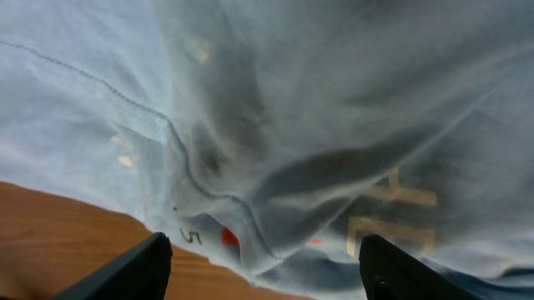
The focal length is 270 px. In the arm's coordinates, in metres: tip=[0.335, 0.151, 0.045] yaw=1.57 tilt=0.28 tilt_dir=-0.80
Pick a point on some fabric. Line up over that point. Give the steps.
Fabric: at (286, 126)
Where the gripper would land: (282, 173)
Offset right in the image: about 0.000 m
Offset up in the image: about 0.022 m
Image right, in the arm's axes = (cos(yaw), sin(yaw)) = (cos(1.57), sin(1.57)) = (0.001, 1.000)
Image up, in the arm's axes = (-sin(yaw), cos(yaw)) = (-1.000, 0.001)
Move = offset right * image right + offset up * image up = 0.000 * (0.001, 1.000) + 0.022 * (-1.000, 0.001) = (-0.022, 0.000) m
Goal = tip + move = (0.335, 0.151) + (-0.022, 0.000) = (0.313, 0.151) m
Length of the move = sqrt((-0.022)^2 + 0.000^2) = 0.022 m
Already lined up (within 0.02 m)? 0.022 >= 0.02, so no
